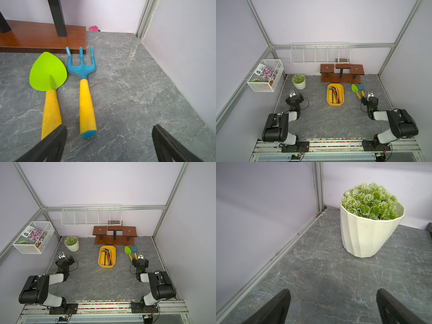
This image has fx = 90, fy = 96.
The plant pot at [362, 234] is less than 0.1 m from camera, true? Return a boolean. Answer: False
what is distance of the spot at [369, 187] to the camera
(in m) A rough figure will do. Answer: 0.17 m.
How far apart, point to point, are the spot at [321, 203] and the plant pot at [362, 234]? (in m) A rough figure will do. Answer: 0.34 m.
